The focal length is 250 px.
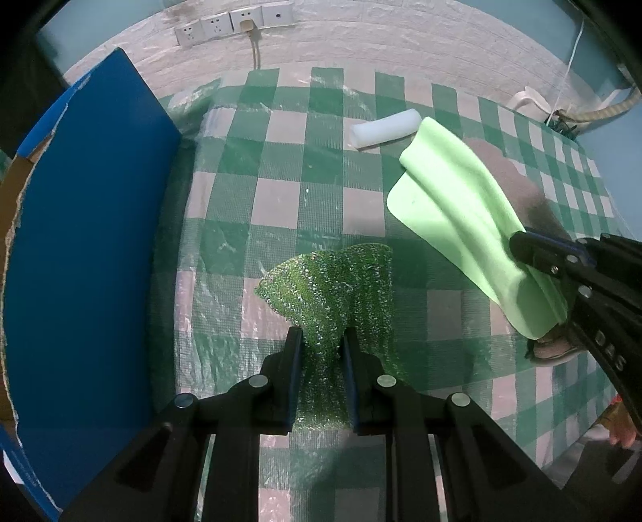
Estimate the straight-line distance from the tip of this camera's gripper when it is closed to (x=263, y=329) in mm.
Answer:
35

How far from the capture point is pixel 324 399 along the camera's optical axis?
124 mm

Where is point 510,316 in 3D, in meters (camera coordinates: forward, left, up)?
(0.153, -0.154, -0.037)

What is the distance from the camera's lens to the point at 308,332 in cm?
12.0

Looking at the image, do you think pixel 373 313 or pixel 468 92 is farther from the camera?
pixel 468 92

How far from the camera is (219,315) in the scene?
136 mm

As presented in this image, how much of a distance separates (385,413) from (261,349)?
0.089m

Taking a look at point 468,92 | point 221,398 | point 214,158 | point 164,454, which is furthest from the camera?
point 468,92

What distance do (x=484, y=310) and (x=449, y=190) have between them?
0.310 ft

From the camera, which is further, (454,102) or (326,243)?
(454,102)

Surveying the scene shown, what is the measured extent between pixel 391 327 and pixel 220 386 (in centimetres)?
10.8

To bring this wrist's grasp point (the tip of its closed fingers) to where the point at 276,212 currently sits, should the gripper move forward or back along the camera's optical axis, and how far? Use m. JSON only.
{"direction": "forward", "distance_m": 0.027}

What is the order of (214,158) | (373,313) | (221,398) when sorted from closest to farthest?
(221,398) → (373,313) → (214,158)

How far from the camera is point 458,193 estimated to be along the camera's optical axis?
145 millimetres

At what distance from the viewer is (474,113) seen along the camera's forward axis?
0.184 meters

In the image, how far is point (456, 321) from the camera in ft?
0.512

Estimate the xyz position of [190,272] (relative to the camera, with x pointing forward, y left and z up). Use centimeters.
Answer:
(13.6, 7.9, -0.1)

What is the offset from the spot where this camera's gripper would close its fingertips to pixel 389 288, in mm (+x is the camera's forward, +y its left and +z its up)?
(8, -41, 25)

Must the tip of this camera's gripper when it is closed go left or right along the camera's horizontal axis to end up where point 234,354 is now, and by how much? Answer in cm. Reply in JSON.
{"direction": "left", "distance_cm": 5.0}

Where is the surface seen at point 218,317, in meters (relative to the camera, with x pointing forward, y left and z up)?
(0.136, 0.060, -0.028)

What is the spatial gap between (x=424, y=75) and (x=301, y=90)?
0.132 metres

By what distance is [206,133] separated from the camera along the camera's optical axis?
15.8 cm

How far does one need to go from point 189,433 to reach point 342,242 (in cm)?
13.7

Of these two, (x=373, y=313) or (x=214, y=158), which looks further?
(x=214, y=158)

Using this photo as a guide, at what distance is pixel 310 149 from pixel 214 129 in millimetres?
80

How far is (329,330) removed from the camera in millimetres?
118

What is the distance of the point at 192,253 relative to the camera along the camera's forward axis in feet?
0.453
